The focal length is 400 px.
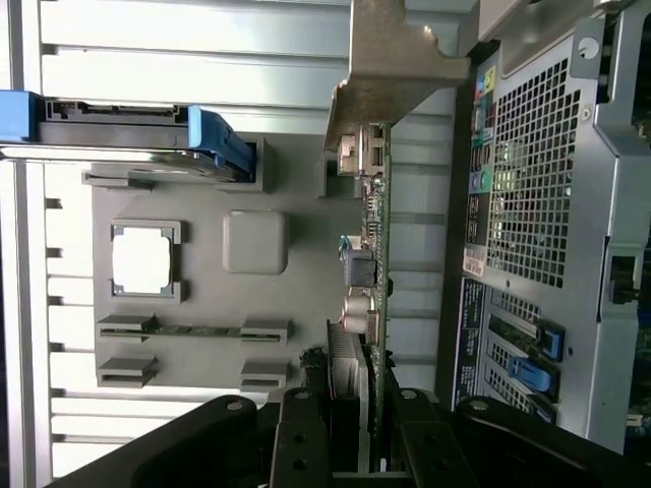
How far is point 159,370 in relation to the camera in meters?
0.327

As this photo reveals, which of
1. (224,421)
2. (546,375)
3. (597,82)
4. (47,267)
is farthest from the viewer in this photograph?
(47,267)

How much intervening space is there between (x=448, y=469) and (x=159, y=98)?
0.327 metres

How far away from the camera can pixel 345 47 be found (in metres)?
0.310

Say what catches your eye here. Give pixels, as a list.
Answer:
- gpu [374, 234]

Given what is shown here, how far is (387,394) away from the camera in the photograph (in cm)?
11.6

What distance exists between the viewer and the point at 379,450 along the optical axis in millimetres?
113

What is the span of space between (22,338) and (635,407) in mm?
507

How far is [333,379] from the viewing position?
12.3 centimetres

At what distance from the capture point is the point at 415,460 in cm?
7.8

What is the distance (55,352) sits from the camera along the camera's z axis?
1.098 feet

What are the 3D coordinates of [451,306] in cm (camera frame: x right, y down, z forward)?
(10.0, 4.6, 31.7)

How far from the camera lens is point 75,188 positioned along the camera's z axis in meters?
0.320

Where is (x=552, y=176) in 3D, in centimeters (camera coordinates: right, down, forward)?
(11.4, -3.6, 19.9)

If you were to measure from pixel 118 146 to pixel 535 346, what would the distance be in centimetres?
22.4

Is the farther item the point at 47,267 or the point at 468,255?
the point at 47,267

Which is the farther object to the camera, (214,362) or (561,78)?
(214,362)

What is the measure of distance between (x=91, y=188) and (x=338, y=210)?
200 millimetres
